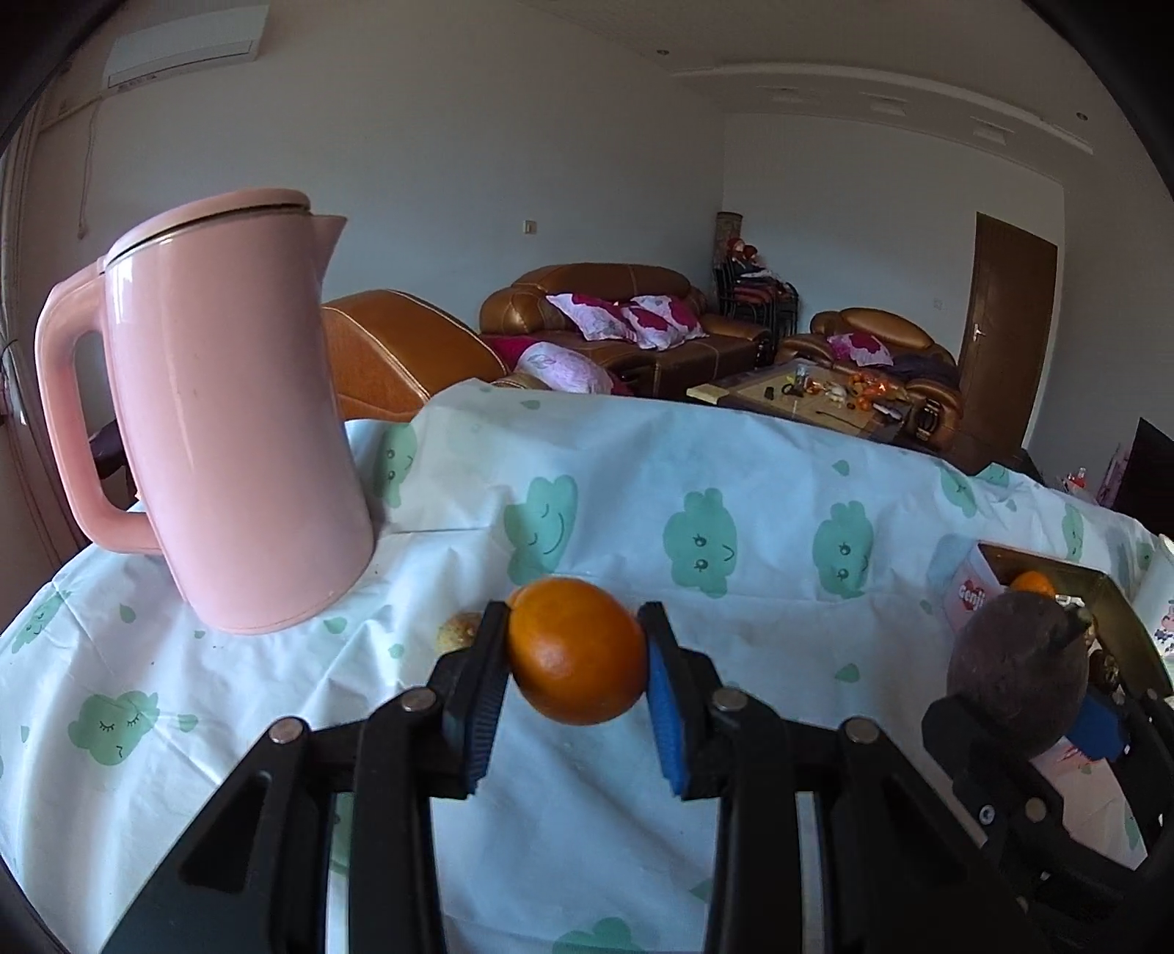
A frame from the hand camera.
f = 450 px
Operator: Across, is the orange located at (577, 647) bigger than 1 centimetre?
Options: Yes | No
Robot: Yes
Operator: what is distance of the orange located at (577, 647) to the camera
Options: 19 centimetres | 10 centimetres
Robot: 10 centimetres
Operator: How far does the pink jug located at (226, 494) lie from the point of view of this shot?
Options: 16 centimetres | 25 centimetres | 7 centimetres | 11 centimetres
Robot: 16 centimetres
Operator: I'd like to know the distance between the orange located at (577, 647) and the pink jug located at (226, 494).
Options: 12 centimetres | 26 centimetres | 38 centimetres | 18 centimetres
Robot: 18 centimetres
